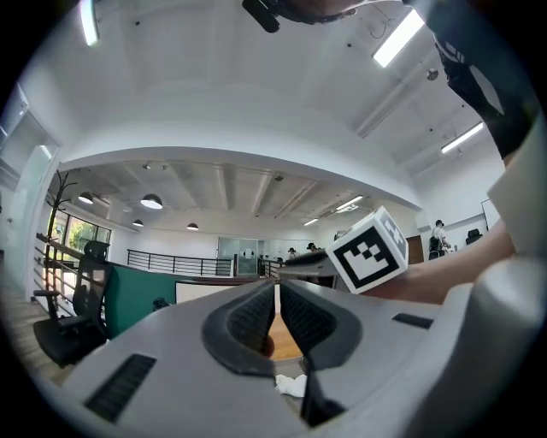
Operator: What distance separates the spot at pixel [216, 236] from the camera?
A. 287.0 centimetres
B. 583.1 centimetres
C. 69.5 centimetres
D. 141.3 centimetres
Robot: B. 583.1 centimetres
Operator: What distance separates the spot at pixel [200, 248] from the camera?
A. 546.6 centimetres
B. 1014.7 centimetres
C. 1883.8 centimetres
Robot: A. 546.6 centimetres
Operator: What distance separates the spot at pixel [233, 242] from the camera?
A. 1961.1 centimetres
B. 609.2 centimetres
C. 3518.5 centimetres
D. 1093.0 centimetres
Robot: B. 609.2 centimetres
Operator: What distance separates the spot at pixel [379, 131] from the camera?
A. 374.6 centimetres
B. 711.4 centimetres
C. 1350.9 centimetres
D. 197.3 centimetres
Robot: D. 197.3 centimetres
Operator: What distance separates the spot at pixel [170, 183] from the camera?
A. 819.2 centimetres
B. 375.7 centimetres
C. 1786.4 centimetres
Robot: B. 375.7 centimetres
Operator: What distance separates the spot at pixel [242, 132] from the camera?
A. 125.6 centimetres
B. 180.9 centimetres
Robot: A. 125.6 centimetres
